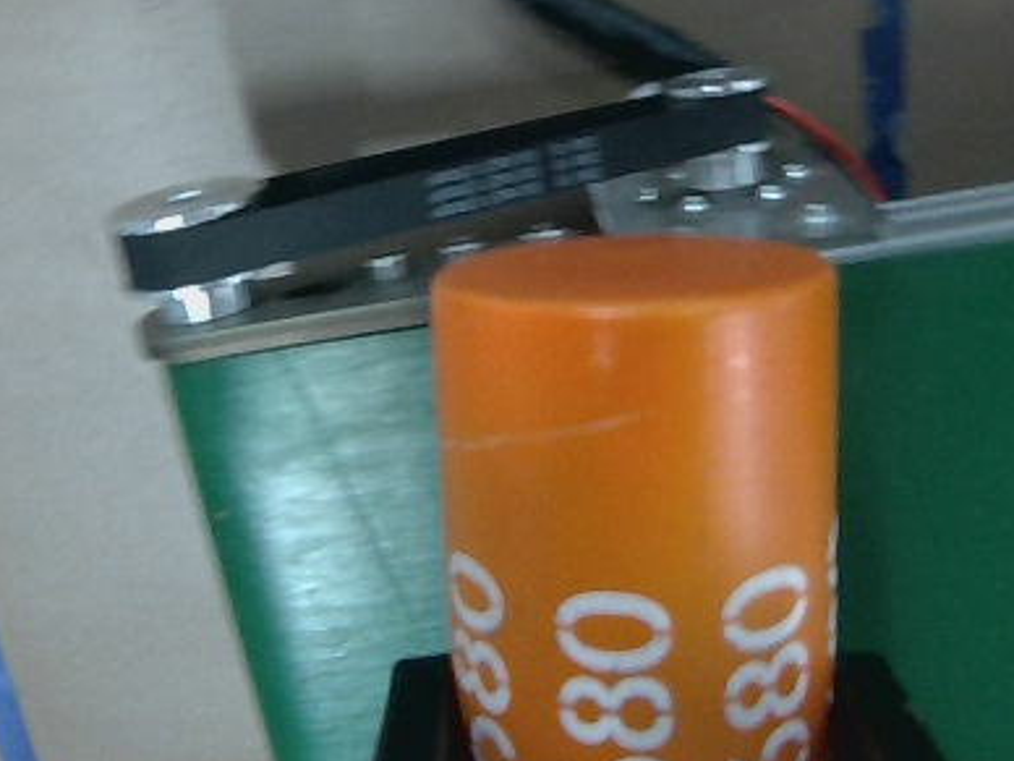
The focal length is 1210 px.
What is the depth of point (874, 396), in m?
0.220
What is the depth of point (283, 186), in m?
0.222
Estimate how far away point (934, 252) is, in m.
0.211
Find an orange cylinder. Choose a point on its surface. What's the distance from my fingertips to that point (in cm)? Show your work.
Where the fingertips would meet: pixel (636, 724), depth: about 16.0 cm
Orange cylinder: pixel (628, 521), depth: about 12.3 cm
Ahead = object depth - fingertip depth = 12.3 - 16.0 = -3.7 cm
Right of the fingertips: about -0.4 cm
Down from the fingertips: about -3.4 cm
Straight-line distance = sqrt(ahead^2 + right^2 + down^2) = sqrt((-3.7)^2 + (-0.4)^2 + (-3.4)^2) = 5.0 cm
